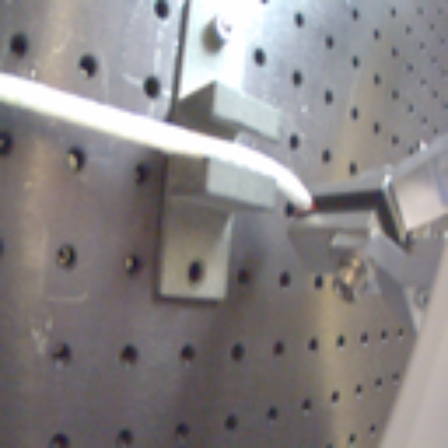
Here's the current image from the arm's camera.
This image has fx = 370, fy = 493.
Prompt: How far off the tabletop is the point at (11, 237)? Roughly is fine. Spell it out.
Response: Zero centimetres.

